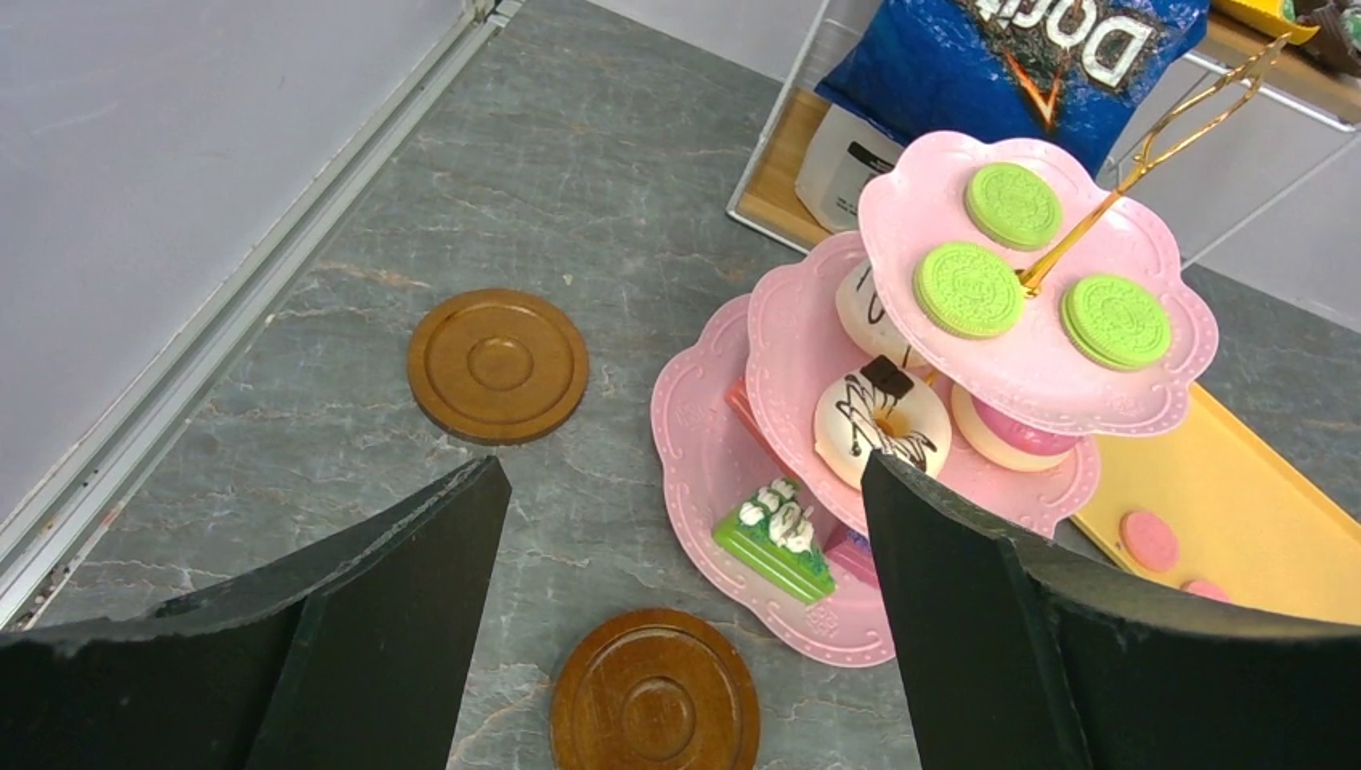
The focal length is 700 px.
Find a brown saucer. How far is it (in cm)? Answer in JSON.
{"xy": [654, 697], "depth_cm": 36.1}
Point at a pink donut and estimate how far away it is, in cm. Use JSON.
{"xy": [1027, 449], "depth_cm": 35.1}
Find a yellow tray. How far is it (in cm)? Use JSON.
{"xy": [1268, 536], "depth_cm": 54.4}
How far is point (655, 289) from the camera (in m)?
0.508
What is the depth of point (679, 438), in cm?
43.7
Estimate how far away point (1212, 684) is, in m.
0.053
